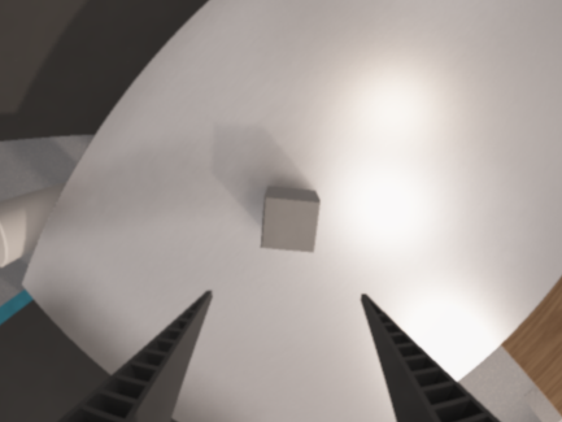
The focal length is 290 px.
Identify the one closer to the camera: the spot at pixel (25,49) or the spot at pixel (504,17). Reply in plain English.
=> It looks like the spot at pixel (504,17) is nearer.
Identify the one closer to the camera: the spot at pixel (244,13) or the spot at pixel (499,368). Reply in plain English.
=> It looks like the spot at pixel (244,13) is nearer.
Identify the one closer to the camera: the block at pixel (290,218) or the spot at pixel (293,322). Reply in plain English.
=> It looks like the block at pixel (290,218) is nearer.
